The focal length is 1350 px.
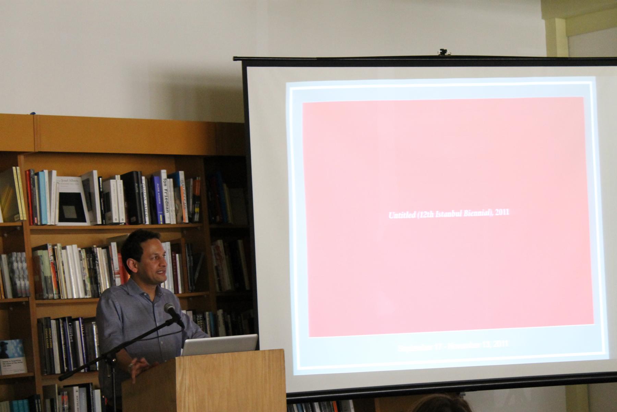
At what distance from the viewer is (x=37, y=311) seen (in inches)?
286

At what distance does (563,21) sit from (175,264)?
399 cm

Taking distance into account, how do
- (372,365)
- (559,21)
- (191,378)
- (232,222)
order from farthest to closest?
(559,21)
(232,222)
(372,365)
(191,378)

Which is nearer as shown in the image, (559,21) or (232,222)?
(232,222)

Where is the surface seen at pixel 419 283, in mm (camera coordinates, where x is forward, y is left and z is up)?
(6836, -561, -391)

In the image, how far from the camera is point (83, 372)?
723 cm

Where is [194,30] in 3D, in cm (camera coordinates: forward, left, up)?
(835, 71, 108)

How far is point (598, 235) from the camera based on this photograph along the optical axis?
703cm

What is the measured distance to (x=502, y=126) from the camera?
7.02 metres

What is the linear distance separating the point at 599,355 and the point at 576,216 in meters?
0.72

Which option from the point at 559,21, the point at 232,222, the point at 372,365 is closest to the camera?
the point at 372,365

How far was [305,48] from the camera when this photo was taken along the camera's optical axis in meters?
8.87

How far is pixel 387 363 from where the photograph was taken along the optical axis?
6.69 metres

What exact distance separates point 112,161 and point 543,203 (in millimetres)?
2562

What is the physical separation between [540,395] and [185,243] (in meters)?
3.21

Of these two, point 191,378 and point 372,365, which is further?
point 372,365

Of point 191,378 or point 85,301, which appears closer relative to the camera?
point 191,378

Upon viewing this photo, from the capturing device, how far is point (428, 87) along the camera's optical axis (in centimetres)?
702

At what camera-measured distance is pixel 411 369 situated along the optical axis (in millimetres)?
6687

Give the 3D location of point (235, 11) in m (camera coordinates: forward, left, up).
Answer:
(8.59, 0.46, 1.23)

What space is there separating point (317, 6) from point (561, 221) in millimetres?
2741

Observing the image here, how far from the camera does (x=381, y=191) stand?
6883 mm

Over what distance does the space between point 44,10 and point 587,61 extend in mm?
2972
